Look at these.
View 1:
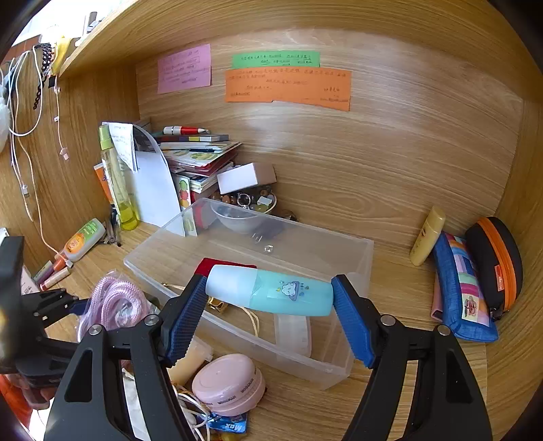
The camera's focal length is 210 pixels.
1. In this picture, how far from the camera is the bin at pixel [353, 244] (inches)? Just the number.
9.4
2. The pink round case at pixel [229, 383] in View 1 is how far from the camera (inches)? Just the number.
4.8
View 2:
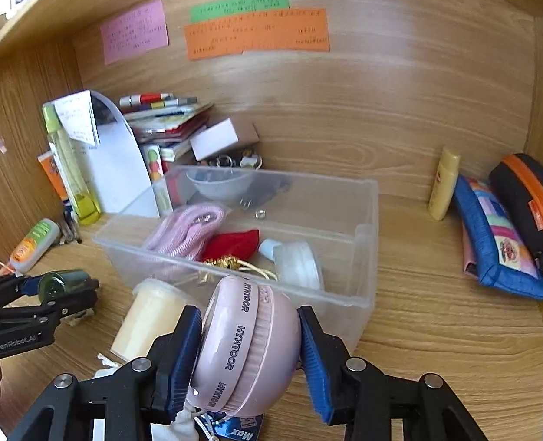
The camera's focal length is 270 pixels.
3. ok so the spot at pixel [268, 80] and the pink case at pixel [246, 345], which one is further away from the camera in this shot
spot at pixel [268, 80]
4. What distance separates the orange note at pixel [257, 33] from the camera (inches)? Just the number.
12.0
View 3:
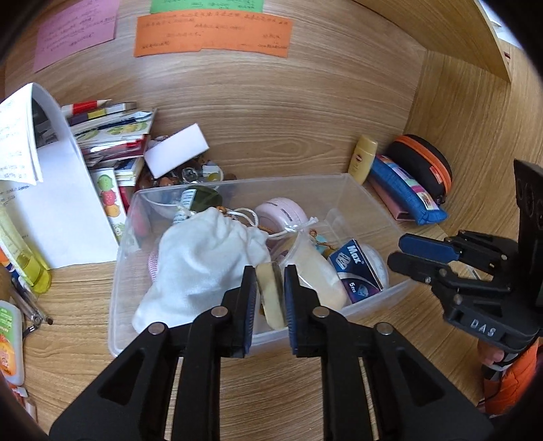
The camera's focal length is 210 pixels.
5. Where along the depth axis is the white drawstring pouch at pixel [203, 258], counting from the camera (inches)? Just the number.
4.6
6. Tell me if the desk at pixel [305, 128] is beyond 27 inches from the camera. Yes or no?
no
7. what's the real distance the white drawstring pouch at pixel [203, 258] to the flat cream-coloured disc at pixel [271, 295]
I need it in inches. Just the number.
1.8
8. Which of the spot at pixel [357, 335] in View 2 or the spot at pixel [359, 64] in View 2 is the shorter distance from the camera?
spot at pixel [357, 335] in View 2
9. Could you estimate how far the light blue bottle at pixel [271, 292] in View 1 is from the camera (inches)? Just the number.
4.1
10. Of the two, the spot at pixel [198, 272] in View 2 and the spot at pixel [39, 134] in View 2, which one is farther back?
spot at pixel [39, 134] in View 2
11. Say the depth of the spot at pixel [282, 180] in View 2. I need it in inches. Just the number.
11.9
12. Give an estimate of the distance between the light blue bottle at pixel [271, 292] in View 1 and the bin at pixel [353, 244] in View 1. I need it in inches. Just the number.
6.6
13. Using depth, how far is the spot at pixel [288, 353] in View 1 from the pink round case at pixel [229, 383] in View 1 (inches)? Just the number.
2.0
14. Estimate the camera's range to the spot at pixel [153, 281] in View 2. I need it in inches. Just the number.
7.4
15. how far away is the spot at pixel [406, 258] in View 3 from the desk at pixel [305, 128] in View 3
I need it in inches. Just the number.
10.3
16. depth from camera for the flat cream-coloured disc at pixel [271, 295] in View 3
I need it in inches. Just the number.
4.6
